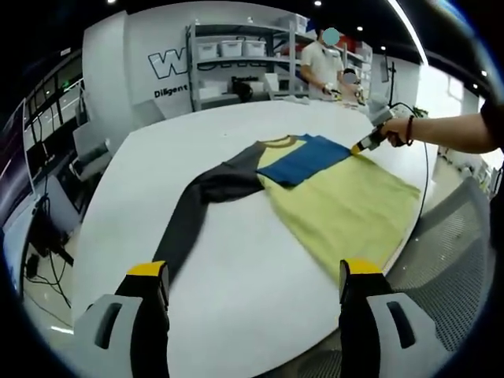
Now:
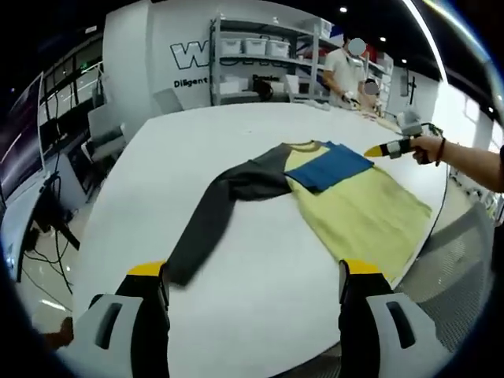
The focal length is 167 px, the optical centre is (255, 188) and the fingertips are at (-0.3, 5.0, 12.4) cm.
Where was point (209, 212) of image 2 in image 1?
[183, 217]
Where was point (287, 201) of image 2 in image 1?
[259, 199]
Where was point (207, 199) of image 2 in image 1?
[181, 205]
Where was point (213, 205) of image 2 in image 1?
[186, 211]
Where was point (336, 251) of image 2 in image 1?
[311, 245]
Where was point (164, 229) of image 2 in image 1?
[145, 238]
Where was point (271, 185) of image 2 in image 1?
[242, 184]
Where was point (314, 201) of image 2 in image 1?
[287, 197]
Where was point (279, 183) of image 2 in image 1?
[250, 182]
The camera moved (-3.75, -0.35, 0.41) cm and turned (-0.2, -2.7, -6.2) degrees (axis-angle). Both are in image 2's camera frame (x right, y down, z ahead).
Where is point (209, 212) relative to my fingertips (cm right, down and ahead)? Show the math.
Match in image 1: (183, 217)
Lens distortion: too large to triangulate
Estimated depth ~ 26.3 cm
Right of the camera ~ -7.6 cm
Down from the camera ~ 3.8 cm
Offset = (right, down, depth) - fingertips = (-7.6, 3.8, 26.3) - (-0.3, 5.0, 12.4) = (-7.3, -1.2, 13.9) cm
Between the fingers? no
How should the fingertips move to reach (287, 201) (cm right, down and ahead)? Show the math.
Match in image 1: (259, 199)
Lens distortion: small
Corrected for the turn = (259, 199) rotated by (0.2, 2.7, 6.2) degrees = (266, 199)
Shift in x = 266 - 287 = -21 px
Pixels from centre = 266 - 255 = 11 px
Depth = (focal length * move right - pixels from centre * move ahead) / shift = (167 * (-3.75) - 11 * 0.41) / (-21) = (-626.25 - 4.51) / (-21) = -630.76 / (-21) = 30.0 cm
Right of the camera = (x - centre x) * depth / focal length = (287 - 255) * 30.0 / 167 = 5.7 cm
Down from the camera = (y - centre y) * depth / focal length = (201 - 188) * 30.0 / 167 = 2.3 cm
Offset = (right, down, depth) - fingertips = (5.7, 2.3, 30.0) - (-0.3, 5.0, 12.4) = (6.0, -2.7, 17.6) cm
Between the fingers? no
